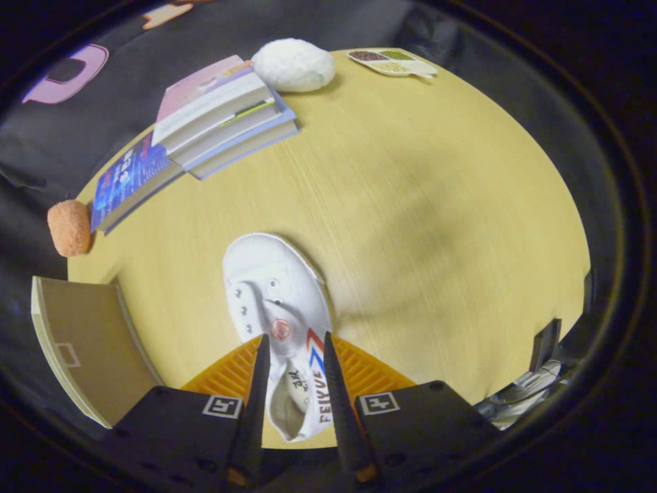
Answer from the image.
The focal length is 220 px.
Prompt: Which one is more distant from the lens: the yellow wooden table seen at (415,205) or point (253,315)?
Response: the yellow wooden table seen at (415,205)

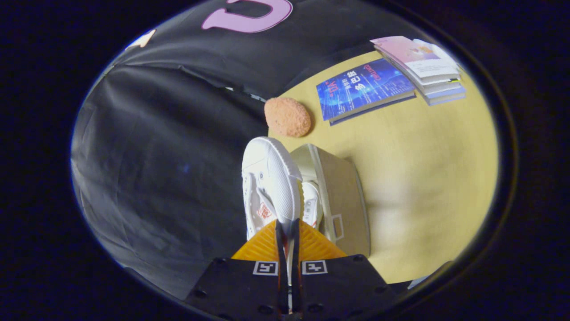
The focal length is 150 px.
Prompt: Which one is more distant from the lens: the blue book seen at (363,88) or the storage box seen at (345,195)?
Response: the blue book

